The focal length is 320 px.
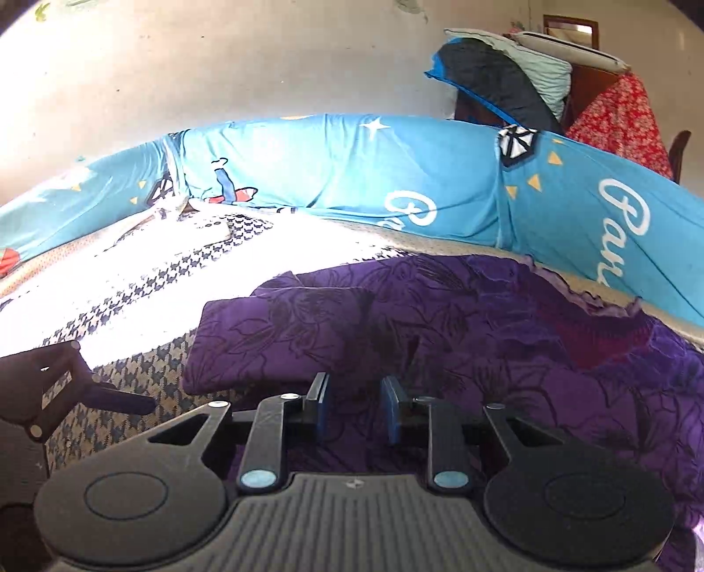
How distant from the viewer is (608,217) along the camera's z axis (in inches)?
11.94

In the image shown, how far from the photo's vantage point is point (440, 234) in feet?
1.384

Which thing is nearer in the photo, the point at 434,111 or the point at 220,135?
the point at 220,135

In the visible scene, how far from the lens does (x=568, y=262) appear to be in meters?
0.345

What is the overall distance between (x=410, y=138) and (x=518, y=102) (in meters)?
0.875

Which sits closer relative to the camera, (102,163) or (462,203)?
(462,203)

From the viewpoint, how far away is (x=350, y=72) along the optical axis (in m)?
0.965

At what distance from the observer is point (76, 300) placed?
1.129 feet

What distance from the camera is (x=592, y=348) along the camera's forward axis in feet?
0.802

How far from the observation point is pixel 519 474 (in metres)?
0.051

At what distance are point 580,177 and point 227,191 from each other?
604mm

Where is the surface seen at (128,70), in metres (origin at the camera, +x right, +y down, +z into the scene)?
(-0.588, -0.612, 0.531)

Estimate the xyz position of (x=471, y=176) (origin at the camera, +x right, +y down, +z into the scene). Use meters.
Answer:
(0.150, -0.165, 0.379)

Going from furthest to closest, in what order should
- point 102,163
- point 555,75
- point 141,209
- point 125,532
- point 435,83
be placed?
point 435,83 → point 555,75 → point 141,209 → point 102,163 → point 125,532

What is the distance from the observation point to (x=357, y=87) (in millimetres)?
1011

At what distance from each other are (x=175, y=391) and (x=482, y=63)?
4.191 feet

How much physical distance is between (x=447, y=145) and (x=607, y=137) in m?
0.949

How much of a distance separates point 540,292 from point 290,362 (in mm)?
257

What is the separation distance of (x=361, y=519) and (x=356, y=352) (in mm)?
207

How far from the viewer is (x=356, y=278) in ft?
1.114

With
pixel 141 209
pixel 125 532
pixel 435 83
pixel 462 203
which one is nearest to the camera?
pixel 125 532

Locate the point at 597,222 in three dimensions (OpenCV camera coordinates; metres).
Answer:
(0.301, -0.102, 0.312)

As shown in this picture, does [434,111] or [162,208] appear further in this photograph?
[434,111]
